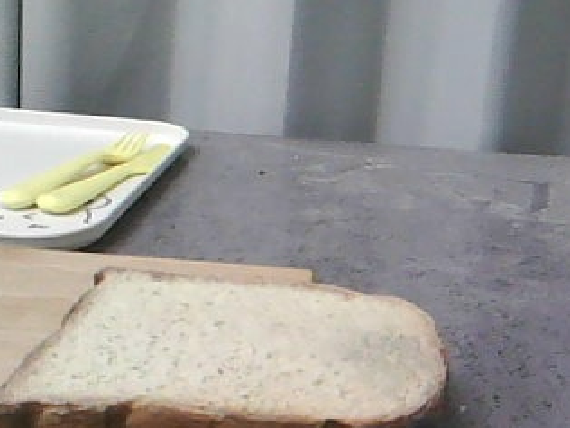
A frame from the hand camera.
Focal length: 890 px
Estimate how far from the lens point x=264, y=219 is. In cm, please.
Its depth is about 54.5 centimetres.
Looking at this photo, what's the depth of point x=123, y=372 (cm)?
29.1 centimetres from the camera.
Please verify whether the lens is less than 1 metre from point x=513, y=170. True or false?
true
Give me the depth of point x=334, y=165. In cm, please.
Roughly 67.6 centimetres.
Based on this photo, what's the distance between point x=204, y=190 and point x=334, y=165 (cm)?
Roughly 12.3 centimetres in a straight line.
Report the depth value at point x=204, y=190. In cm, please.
59.6 centimetres.
